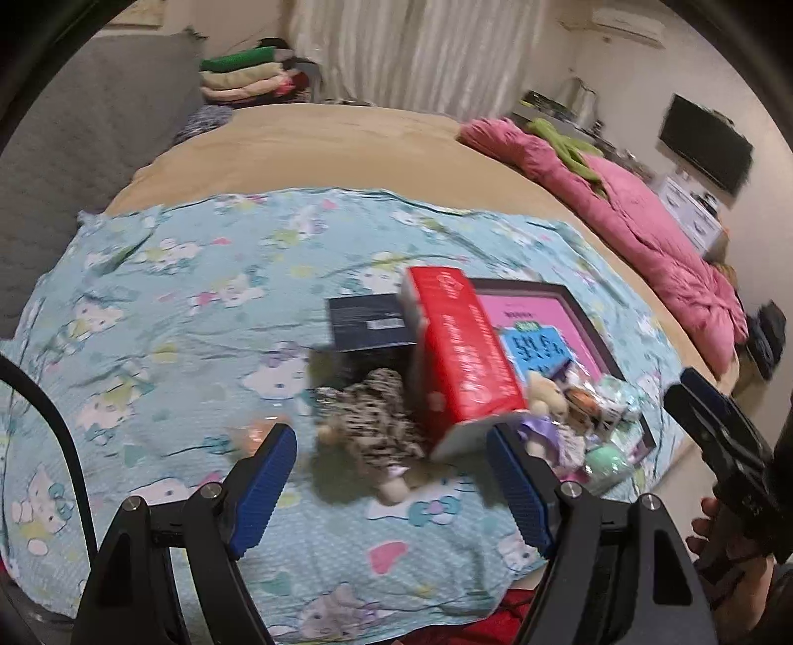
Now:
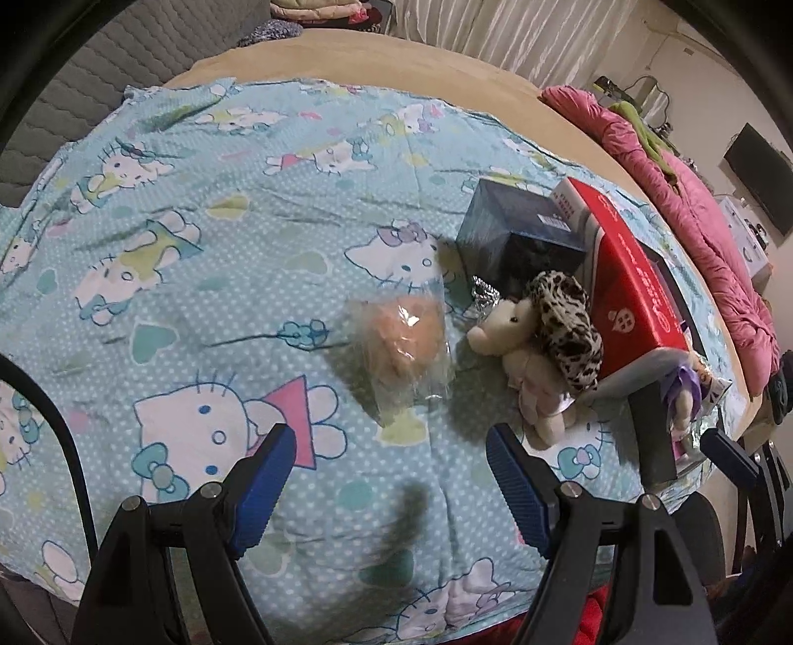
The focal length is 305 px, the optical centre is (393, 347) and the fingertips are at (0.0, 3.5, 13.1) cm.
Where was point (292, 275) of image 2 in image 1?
[206, 405]
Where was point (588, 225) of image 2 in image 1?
[418, 317]
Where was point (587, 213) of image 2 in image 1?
[417, 306]
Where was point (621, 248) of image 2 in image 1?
[444, 332]
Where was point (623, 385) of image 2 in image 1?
[464, 446]
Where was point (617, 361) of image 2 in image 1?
[438, 434]
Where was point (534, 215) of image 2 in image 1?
[364, 324]
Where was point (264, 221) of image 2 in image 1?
[188, 361]
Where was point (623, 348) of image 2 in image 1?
[439, 424]
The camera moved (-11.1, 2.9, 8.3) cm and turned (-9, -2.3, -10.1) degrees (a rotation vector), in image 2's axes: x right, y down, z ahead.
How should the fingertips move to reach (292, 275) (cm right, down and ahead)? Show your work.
In image 1: (206, 405)
Lens distortion: too large to triangulate
Estimated depth ~ 18.6 cm
Right of the camera ~ -6.5 cm
Down from the camera ~ -4.6 cm
From the fingertips = (right, down, depth) - fingertips = (-6.5, -4.6, 18.6) - (0.0, 3.5, 13.1) = (-6.5, -8.1, 5.5) cm
Would the fingertips close on that exact spot? no
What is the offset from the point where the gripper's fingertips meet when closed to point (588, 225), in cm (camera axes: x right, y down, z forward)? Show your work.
In image 1: (418, 317)
Lens distortion: too large to triangulate
Estimated depth ~ 18.9 cm
Right of the camera ~ 15.2 cm
Down from the camera ~ -9.5 cm
From the fingertips = (right, down, depth) - fingertips = (15.2, -9.5, 18.9) - (0.0, 3.5, 13.1) = (15.2, -13.0, 5.8) cm
Would the fingertips close on that exact spot? no
